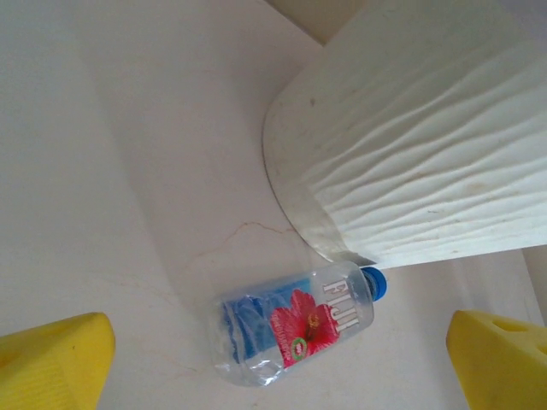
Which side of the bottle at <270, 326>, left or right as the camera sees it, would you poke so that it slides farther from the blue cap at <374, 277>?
Right
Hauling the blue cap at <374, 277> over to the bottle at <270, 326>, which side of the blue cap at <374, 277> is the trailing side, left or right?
Right
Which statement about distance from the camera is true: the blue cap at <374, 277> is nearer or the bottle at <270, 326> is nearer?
The bottle is nearer
